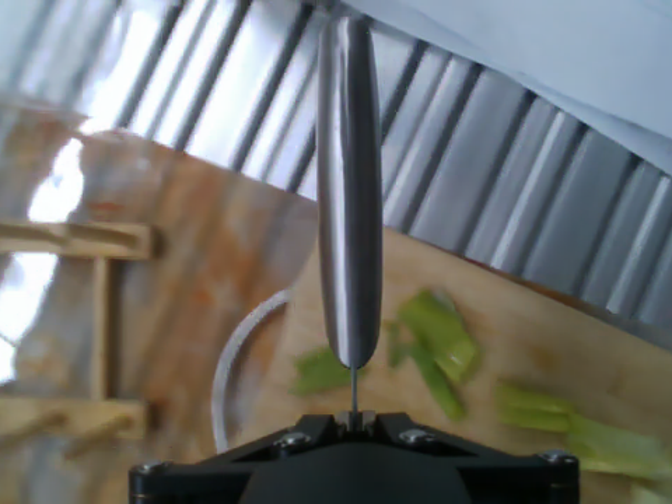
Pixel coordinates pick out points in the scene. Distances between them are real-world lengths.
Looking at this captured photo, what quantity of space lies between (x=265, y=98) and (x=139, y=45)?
3.59 inches

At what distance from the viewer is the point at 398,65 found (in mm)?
422

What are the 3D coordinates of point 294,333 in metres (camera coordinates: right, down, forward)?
(-0.026, 0.052, 0.400)

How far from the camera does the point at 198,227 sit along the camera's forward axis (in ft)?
1.39

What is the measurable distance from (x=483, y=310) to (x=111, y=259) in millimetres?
242

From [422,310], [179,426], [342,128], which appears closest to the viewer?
[342,128]

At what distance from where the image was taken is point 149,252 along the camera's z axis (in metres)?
0.41

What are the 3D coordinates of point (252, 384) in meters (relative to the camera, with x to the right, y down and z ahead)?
(-0.054, 0.086, 0.417)

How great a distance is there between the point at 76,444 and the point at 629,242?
13.89 inches

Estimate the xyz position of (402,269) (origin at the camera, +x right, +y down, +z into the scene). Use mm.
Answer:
(42, 11, 397)

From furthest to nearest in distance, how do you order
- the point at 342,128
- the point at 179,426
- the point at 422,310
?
the point at 179,426, the point at 422,310, the point at 342,128

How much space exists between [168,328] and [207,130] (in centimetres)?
13.3

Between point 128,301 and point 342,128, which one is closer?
point 342,128

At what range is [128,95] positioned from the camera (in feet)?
1.41

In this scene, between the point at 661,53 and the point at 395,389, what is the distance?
0.911ft

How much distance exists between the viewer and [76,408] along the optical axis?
0.41 meters

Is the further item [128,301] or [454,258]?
[128,301]

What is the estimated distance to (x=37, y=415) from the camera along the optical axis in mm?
412

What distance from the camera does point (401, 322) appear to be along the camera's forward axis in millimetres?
395

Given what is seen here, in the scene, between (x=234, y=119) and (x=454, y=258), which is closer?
(x=454, y=258)

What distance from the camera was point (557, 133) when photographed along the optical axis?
0.41 metres

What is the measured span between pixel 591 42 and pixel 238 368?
31.4cm

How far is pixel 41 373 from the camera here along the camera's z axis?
42.6cm
